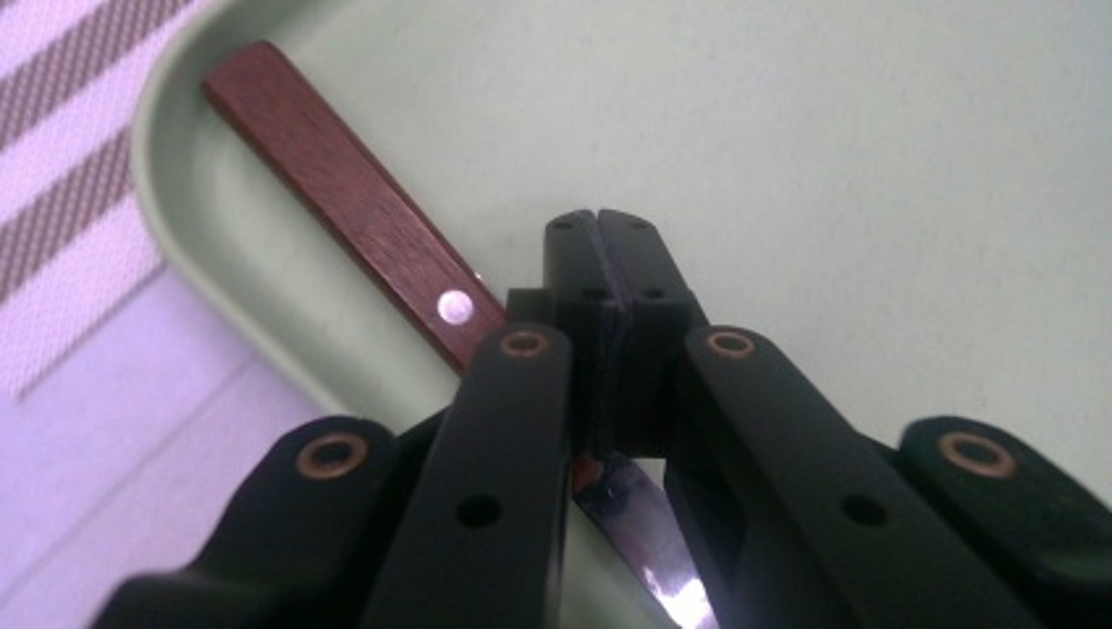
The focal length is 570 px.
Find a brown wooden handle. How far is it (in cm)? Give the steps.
Position in the image: (355, 200)
Edge pixels: (328, 227), (386, 175)
Size in the image = √((386 − 328)² + (227 − 175)²) = 78 px
Actual size ≈ 1.5 cm
Distance = focal length × actual size / size in the image = 570 × 1.5 / 78 = 11.0 cm
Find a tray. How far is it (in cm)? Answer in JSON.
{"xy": [851, 158], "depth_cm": 11.9}
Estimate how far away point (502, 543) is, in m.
0.050
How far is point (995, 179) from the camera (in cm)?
12.0
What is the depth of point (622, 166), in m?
0.114
